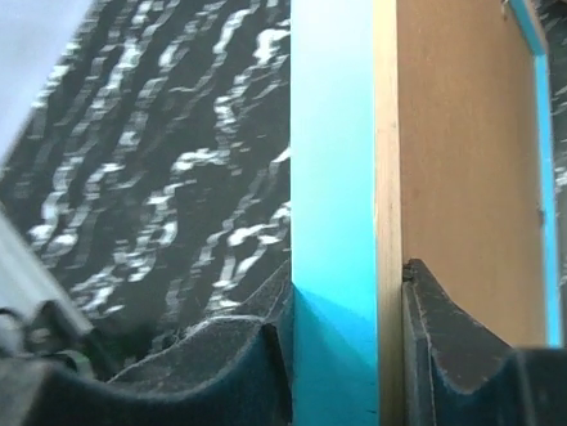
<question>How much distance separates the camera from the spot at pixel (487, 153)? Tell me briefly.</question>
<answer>The depth is 22.0 centimeters.</answer>
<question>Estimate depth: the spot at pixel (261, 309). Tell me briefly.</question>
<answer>Its depth is about 10.7 centimeters.</answer>
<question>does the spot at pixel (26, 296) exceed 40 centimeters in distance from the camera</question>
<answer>Yes.</answer>
